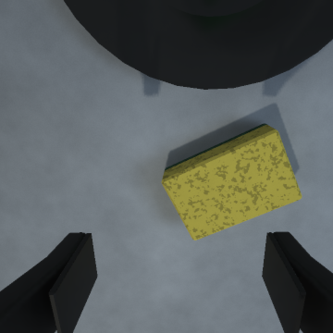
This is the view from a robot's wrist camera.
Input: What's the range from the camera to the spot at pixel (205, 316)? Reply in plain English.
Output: The camera is 29.0 cm from the spot at pixel (205, 316).
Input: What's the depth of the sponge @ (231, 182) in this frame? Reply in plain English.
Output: Roughly 20.1 cm.
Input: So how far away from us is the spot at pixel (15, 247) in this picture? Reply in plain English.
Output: About 27.8 cm from the camera.
